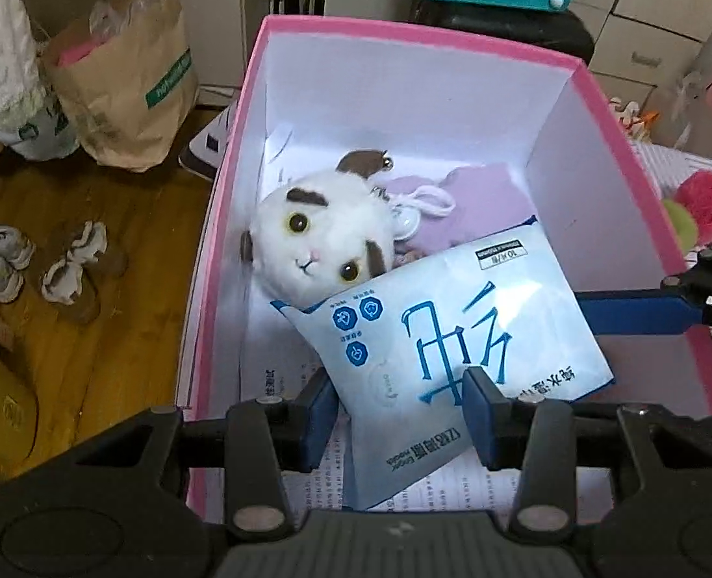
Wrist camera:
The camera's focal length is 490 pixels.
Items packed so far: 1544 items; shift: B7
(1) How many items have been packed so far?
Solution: So far, 1544 items have been packed.
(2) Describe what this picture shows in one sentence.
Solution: A black gripper is positioned over an open white box with pink edges, which holds a white plush animal with dark brows and a white and blue soft packet.
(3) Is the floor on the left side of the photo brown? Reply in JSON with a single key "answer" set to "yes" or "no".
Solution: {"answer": "yes"}
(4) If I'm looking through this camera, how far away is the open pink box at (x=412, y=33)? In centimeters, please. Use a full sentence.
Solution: The range from the camera to the open pink box at (x=412, y=33) is 25.6cm.
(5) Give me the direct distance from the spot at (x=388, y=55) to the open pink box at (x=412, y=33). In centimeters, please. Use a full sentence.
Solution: The vector from the spot at (x=388, y=55) to the open pink box at (x=412, y=33) has a length of 2.1cm.
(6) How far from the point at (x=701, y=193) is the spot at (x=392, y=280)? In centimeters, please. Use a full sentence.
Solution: The spot at (x=392, y=280) and the point at (x=701, y=193) are 31.3cm apart.
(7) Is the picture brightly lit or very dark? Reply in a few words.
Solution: Fairly bright indoor light
